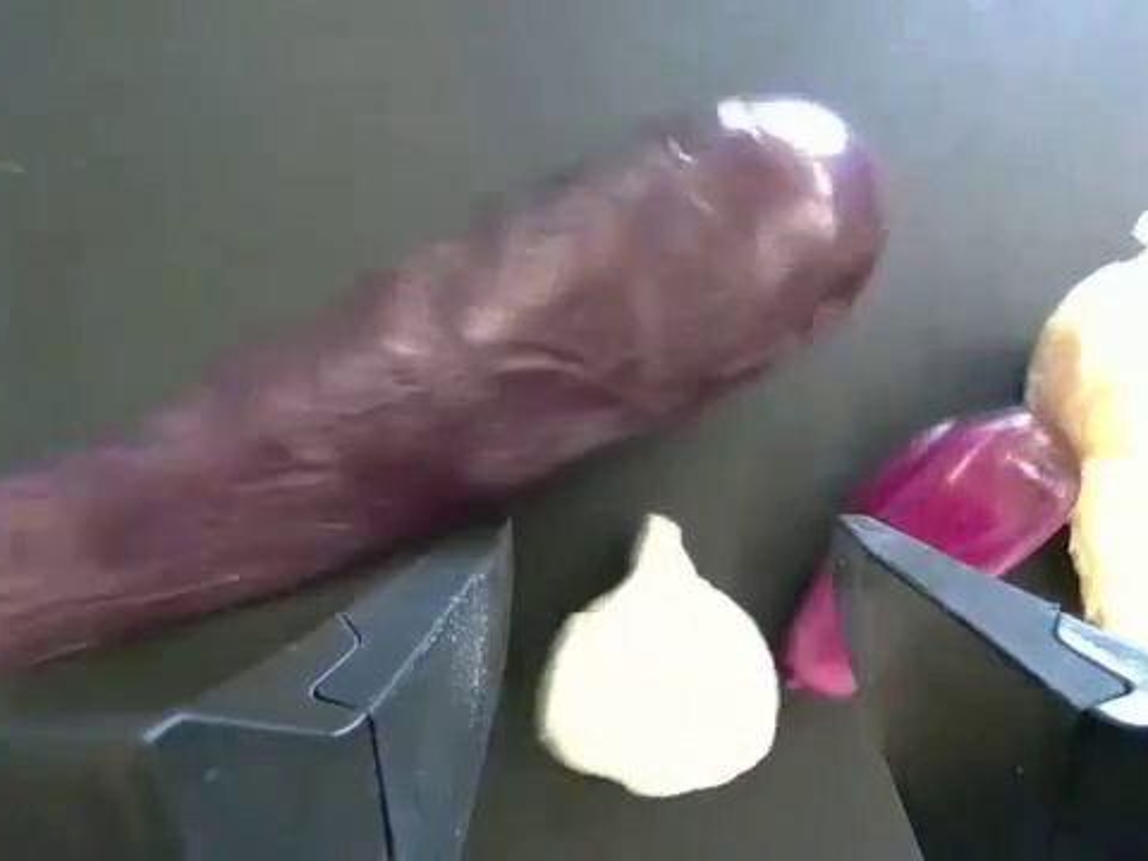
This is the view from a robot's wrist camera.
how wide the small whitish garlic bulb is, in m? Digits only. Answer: 0.035
